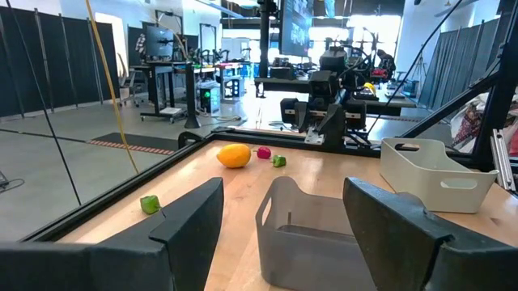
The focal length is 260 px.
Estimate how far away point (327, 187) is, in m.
0.542
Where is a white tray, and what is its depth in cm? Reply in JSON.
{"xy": [422, 173], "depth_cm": 44.1}
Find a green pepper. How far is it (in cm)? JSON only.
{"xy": [150, 203], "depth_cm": 42.7}
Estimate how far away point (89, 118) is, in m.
4.423
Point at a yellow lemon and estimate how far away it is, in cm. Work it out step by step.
Pixel: (235, 154)
Opposite edges: (217, 156), (250, 156)
Span in pixels = 250 - 217 = 33 px
True span: about 7.7 cm
Distance = focal length * true span / span in pixels = 260 * 7.7 / 33 = 60.7 cm
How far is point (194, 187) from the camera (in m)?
0.525
